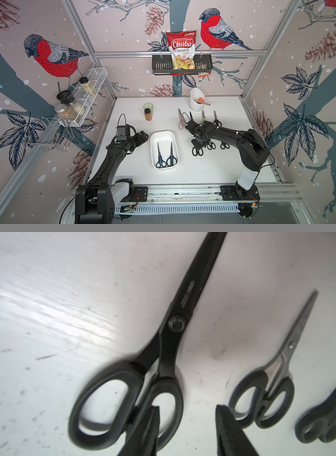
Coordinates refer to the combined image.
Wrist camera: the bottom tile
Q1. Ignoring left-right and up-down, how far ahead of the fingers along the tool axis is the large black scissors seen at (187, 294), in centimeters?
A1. Looks like 2.6 cm.

